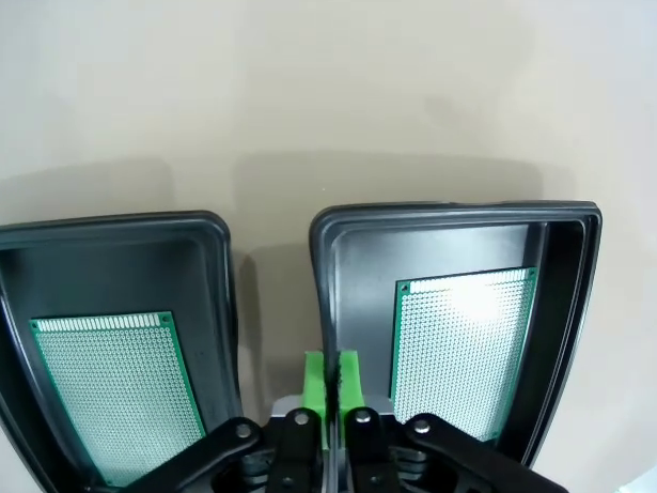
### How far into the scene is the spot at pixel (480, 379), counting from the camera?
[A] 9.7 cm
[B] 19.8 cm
B

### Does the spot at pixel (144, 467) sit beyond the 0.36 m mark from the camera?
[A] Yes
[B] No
B

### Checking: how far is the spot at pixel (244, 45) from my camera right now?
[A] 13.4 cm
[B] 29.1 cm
A

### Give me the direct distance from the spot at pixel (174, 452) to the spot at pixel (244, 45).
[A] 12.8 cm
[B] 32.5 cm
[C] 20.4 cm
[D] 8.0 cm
C

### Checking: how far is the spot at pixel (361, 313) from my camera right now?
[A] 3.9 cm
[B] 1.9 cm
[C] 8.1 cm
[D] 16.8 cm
D

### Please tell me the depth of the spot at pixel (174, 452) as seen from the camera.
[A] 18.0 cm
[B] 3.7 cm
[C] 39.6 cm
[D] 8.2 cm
A

